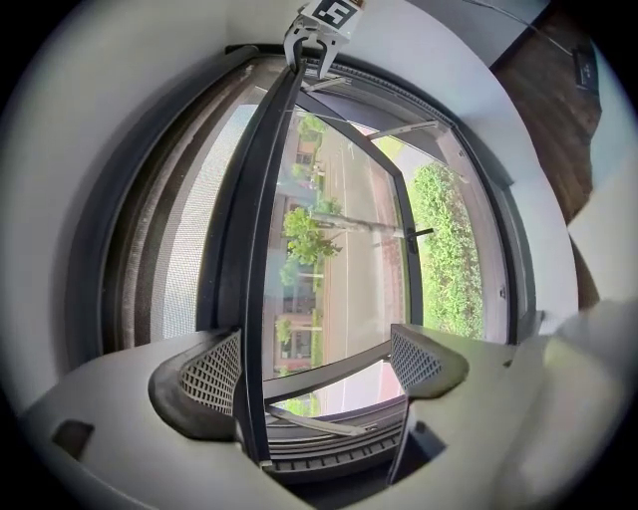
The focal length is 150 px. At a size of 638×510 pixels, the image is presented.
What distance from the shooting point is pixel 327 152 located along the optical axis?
36.3 centimetres

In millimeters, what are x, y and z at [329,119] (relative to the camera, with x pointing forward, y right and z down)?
(437, 36, -498)

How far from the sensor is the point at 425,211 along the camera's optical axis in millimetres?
3398

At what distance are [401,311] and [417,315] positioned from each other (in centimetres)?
9.1

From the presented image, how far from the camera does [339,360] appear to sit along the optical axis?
302mm

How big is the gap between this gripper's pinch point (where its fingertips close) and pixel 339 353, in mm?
262

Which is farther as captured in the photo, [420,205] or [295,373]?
[420,205]

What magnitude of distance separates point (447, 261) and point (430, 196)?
1.680 m

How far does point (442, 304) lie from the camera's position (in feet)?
9.469

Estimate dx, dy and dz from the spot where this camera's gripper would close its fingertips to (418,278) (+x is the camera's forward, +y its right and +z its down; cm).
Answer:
(44.8, 40.1, 4.2)

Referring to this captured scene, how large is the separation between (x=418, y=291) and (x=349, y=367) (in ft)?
1.443

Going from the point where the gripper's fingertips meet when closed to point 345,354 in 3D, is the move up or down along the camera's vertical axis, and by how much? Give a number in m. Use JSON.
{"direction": "down", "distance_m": 0.179}

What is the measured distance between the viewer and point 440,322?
2.860m

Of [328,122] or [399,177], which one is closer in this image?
[328,122]

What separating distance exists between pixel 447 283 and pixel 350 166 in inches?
149.57

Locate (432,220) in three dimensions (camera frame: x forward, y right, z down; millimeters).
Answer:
(3234, 2833, -882)

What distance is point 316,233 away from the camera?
0.270 meters

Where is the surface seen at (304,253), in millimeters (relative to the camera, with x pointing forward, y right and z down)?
(242, -24, -3)

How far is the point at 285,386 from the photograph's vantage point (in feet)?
0.647

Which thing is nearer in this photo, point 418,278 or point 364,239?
point 364,239

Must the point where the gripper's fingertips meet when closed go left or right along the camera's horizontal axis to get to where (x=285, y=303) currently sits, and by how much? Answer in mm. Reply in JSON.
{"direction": "left", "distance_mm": 57}

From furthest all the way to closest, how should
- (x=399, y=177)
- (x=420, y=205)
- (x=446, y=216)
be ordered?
(x=420, y=205) → (x=446, y=216) → (x=399, y=177)

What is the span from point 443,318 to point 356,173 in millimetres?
4037

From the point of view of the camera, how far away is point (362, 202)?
1.476ft

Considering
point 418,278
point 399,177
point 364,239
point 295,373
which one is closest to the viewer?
point 295,373

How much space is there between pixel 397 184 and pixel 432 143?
0.261 meters

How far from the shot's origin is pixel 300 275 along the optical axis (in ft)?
0.760
